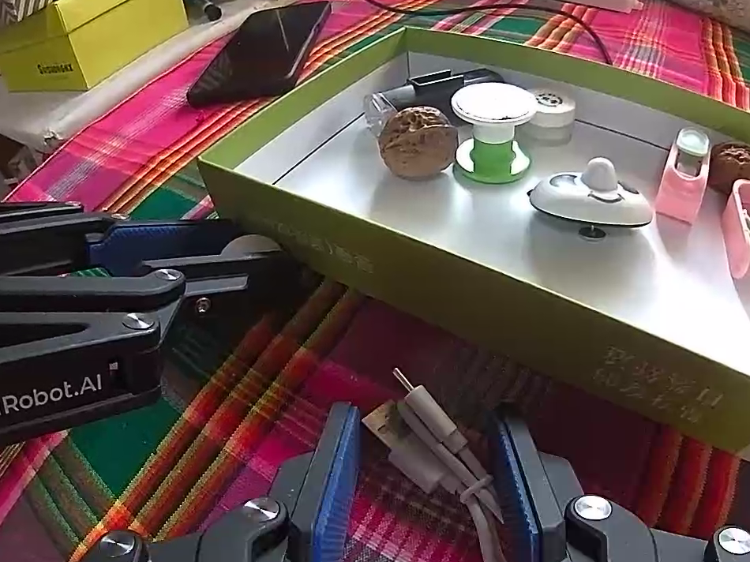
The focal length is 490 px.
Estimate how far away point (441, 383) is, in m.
0.141
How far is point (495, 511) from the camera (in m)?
0.109
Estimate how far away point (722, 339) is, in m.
0.140
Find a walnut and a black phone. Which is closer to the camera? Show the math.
Walnut: pixel (416, 141), depth ~ 18.3 cm
Black phone: pixel (263, 59), depth ~ 29.2 cm
Compare the depths: 18.3 < 29.2
Answer: walnut
